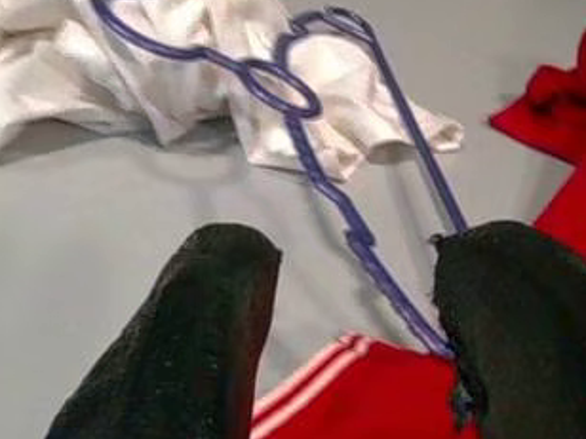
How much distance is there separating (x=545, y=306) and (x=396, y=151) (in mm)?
335

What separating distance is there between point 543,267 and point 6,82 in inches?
12.21

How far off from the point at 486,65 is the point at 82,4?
0.303 metres

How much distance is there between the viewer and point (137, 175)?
0.352m

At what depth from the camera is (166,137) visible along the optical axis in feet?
1.200

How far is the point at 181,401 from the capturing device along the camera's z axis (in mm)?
66

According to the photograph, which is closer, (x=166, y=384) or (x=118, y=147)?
(x=166, y=384)

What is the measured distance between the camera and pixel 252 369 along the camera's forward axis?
0.083 metres

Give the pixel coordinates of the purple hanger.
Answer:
(305, 151)

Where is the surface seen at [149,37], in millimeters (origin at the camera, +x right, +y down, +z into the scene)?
(-63, -80, 333)

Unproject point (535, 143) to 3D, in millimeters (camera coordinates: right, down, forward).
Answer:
(142, -45, 446)

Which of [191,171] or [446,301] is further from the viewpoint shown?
[191,171]

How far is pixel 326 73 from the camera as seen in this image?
40.6 cm

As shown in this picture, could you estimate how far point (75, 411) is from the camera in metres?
0.070

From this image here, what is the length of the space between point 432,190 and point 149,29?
0.158 meters

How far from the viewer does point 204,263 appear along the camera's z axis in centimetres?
9.0

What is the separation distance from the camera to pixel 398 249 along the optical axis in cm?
34.1

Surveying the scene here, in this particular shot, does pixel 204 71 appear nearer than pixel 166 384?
No
